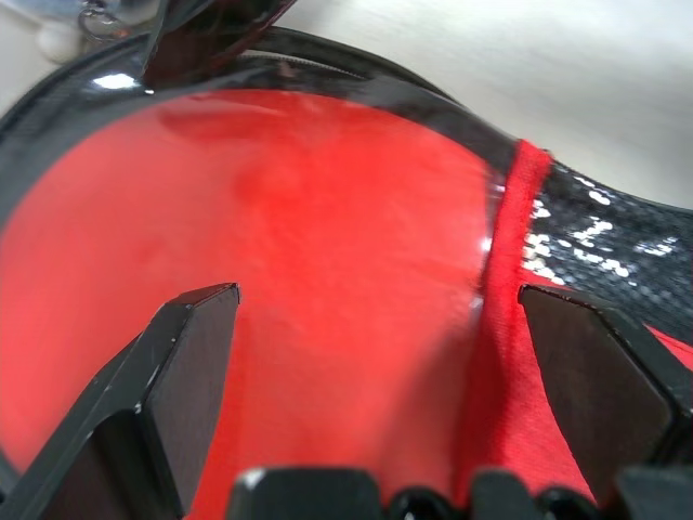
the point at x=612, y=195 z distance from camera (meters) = 0.14
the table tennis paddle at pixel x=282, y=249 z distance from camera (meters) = 0.13
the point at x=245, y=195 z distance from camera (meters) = 0.13
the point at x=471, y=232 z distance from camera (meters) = 0.13
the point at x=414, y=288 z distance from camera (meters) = 0.12
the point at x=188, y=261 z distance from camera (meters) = 0.12
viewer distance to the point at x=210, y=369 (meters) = 0.08
